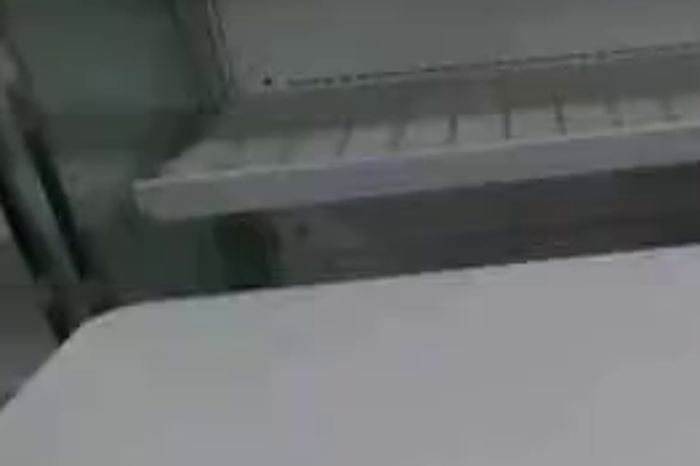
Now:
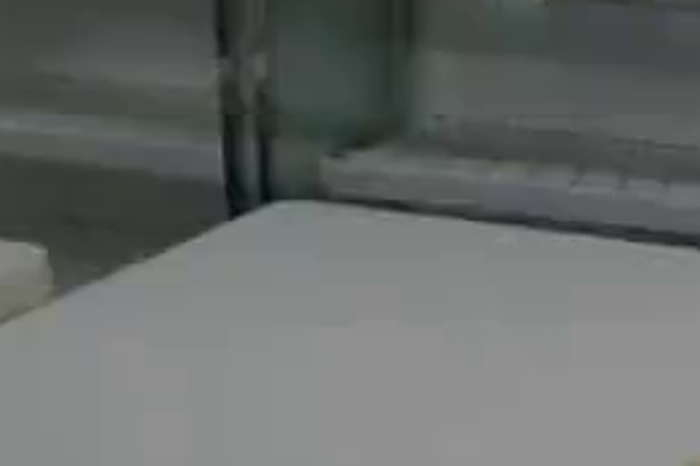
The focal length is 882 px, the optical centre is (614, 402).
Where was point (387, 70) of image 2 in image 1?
[180, 39]
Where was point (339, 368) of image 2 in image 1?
out of view
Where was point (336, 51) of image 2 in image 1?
[108, 35]
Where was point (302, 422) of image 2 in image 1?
out of view
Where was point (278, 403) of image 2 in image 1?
out of view
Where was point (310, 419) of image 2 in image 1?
out of view
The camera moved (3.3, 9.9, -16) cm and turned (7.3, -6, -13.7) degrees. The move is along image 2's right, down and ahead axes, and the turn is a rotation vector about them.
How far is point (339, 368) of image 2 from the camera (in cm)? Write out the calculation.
Match in image 1: out of view, so can't triangulate
Estimated depth ~ 36.0 cm
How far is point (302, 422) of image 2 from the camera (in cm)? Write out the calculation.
Match in image 1: out of view, so can't triangulate
Estimated depth ~ 31.3 cm
